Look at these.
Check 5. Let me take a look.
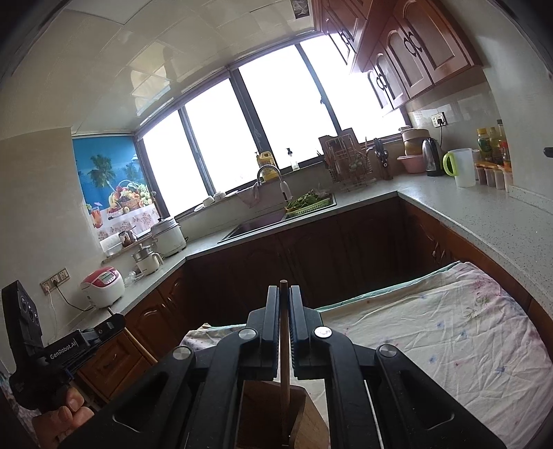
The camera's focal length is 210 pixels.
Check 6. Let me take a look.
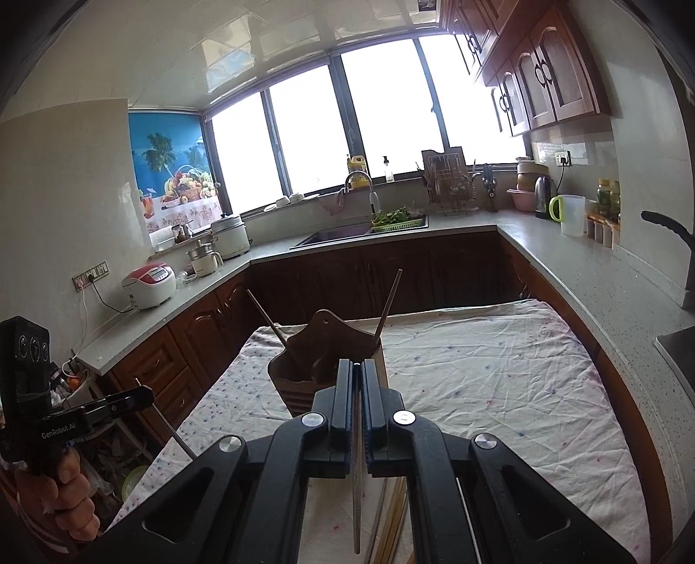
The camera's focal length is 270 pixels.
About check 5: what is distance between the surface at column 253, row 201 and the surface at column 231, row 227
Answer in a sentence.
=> It comes to 0.31 m.
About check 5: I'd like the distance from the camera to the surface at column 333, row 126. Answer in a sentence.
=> I'd estimate 1.63 m.
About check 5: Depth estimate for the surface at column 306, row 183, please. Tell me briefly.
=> 1.62 m from the camera.
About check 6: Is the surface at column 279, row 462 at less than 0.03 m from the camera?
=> no
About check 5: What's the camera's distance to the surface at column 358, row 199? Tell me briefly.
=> Approximately 1.12 m.
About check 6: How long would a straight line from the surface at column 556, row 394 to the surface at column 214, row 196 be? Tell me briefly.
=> Around 2.71 m.
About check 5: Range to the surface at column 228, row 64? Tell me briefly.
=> Depth: 1.52 m.
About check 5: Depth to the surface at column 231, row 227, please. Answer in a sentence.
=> That's 1.85 m.
